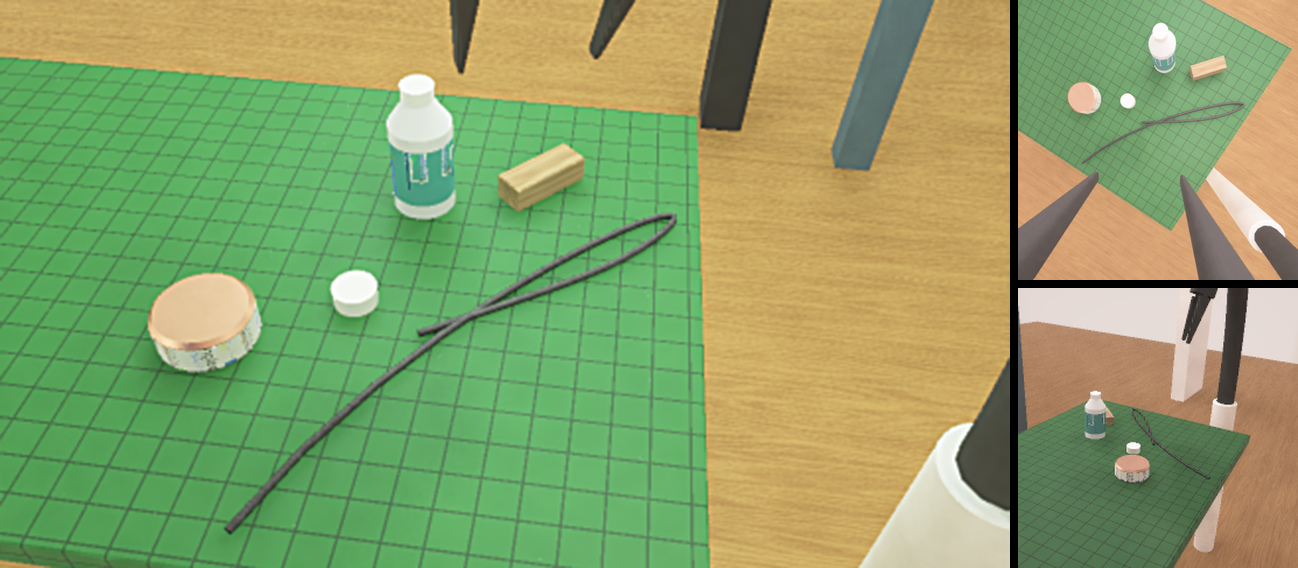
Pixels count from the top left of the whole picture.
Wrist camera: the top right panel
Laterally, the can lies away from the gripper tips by 0.189 m to the left.
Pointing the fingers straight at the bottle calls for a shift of 0.024 m to the right and 0.167 m up.
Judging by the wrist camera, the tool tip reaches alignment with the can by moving up.
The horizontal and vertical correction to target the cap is 0.069 m to the left and 0.055 m up.
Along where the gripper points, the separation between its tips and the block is 0.295 m.
